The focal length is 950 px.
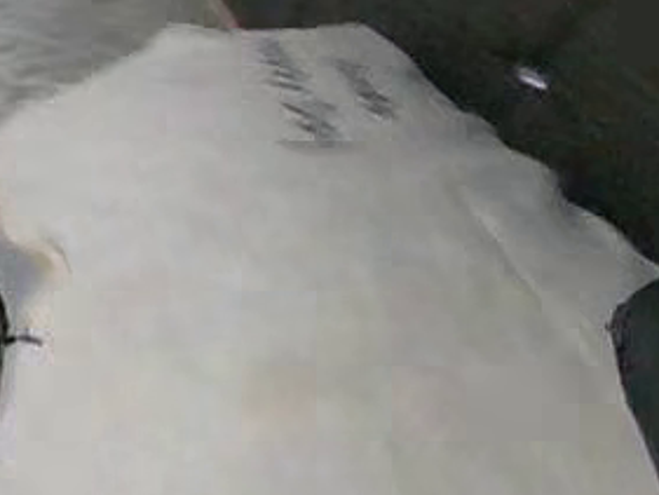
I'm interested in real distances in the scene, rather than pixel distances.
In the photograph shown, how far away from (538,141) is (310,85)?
0.420ft

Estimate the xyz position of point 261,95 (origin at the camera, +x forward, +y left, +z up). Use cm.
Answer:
(48.6, 3.5, 7.8)

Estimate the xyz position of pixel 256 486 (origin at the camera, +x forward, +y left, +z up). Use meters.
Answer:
(0.302, 0.024, -0.077)

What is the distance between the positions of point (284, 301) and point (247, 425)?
55mm

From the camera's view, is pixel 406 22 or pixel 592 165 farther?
pixel 406 22

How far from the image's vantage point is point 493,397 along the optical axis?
320 mm

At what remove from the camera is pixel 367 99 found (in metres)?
0.49

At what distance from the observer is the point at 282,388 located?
32.6 cm

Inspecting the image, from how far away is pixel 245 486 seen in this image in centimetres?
30.3

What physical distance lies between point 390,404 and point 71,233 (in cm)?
19.3

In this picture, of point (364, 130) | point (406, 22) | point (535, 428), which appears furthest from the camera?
point (406, 22)

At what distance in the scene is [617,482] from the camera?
0.30 metres

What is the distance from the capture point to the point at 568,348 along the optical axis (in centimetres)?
34.1

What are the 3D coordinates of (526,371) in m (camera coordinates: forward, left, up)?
(0.330, -0.066, -0.043)

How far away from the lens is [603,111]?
18.39 inches

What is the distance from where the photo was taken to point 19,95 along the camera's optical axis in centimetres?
85.1

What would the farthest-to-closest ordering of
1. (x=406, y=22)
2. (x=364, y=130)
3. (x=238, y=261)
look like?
(x=406, y=22) → (x=364, y=130) → (x=238, y=261)

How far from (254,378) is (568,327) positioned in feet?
0.38

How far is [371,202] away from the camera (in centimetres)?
40.1

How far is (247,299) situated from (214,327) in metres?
0.02

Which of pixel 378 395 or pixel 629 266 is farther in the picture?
pixel 629 266

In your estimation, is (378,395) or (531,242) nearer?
(378,395)

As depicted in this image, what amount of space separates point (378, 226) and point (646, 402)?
0.29 metres
